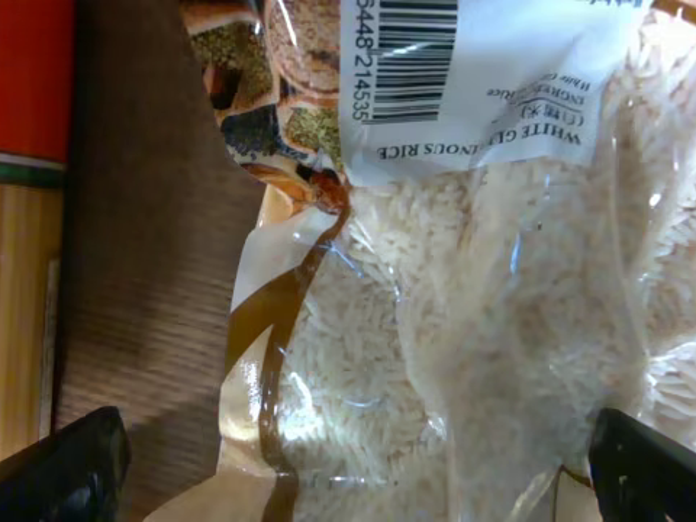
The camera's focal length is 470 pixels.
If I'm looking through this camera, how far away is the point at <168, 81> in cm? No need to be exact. 11
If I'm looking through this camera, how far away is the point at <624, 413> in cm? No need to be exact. 9
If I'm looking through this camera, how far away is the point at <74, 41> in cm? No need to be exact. 10
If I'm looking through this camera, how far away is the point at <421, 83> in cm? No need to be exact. 7
